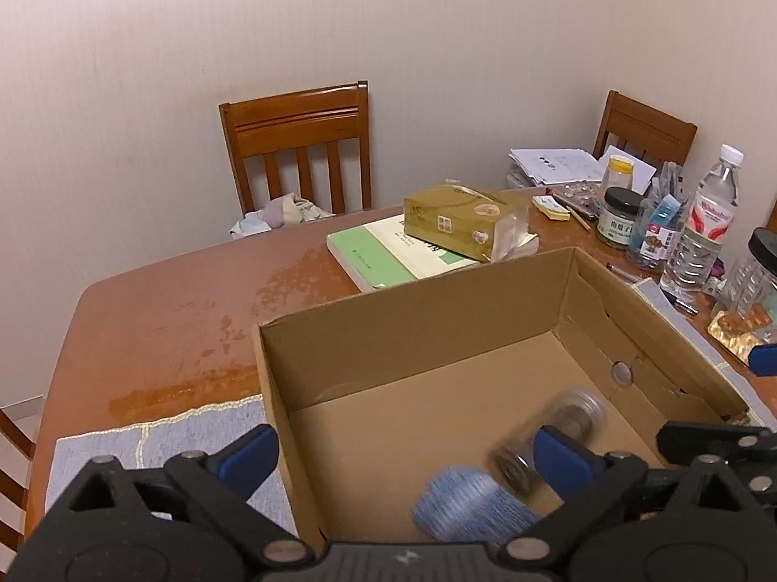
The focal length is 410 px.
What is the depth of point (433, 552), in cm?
6.1
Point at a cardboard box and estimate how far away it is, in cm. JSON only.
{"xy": [480, 225], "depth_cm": 44.6}
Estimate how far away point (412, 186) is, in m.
1.229
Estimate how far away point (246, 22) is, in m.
0.744
